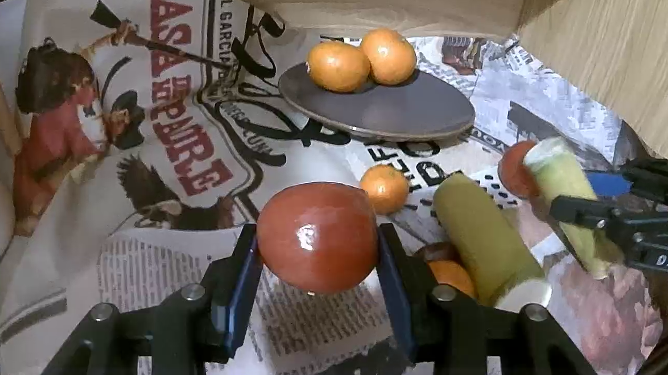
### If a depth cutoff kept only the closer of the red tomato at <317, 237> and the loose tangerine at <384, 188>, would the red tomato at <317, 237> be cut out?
no

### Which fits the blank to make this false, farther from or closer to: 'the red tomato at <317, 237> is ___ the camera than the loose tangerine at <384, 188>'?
farther from

